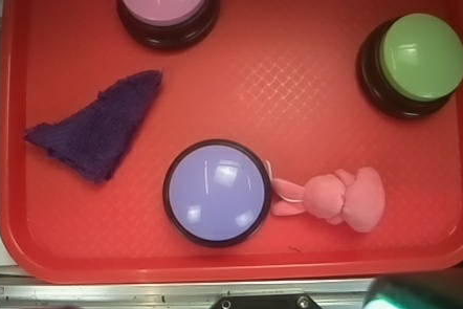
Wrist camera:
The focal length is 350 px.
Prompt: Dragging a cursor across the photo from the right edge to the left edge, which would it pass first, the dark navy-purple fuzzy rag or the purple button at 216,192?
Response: the purple button

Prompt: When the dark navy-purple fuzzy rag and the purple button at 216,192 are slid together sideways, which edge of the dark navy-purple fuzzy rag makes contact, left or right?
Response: right

